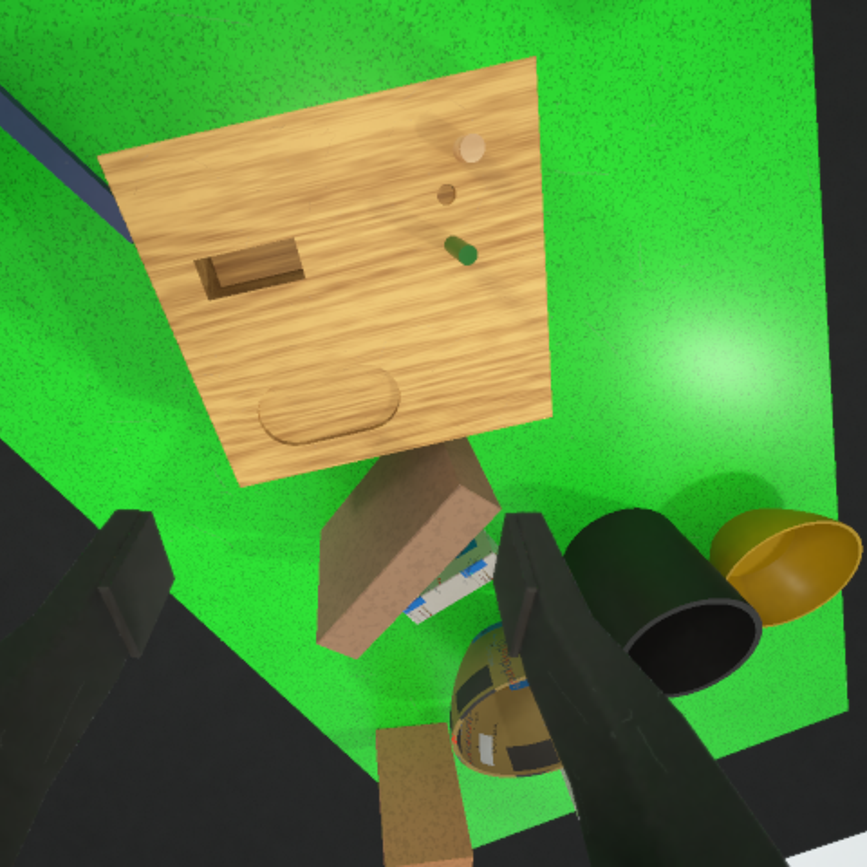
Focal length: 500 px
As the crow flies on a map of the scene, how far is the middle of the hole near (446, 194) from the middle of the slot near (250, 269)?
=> About 9 cm
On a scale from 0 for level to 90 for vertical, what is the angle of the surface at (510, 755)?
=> About 79°
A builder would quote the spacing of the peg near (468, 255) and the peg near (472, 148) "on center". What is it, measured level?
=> About 4 cm
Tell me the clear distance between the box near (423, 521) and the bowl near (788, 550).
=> About 23 cm
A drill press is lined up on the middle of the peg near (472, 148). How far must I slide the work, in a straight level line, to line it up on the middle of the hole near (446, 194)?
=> About 2 cm
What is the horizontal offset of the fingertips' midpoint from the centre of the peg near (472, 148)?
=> About 9 cm
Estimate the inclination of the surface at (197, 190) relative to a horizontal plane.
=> About 0°
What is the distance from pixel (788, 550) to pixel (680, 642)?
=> About 14 cm
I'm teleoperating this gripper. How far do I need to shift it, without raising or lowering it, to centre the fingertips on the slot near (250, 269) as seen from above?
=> About 4 cm
